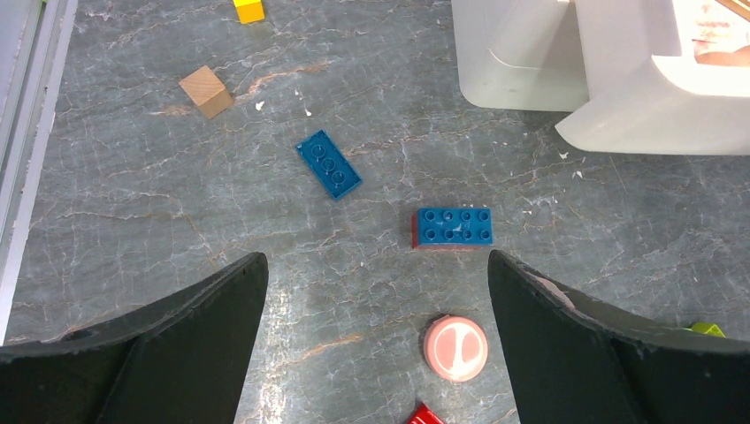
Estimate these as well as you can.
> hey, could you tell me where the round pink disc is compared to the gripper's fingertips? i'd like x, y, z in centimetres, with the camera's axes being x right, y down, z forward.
(6.6, 9.1, 18.2)
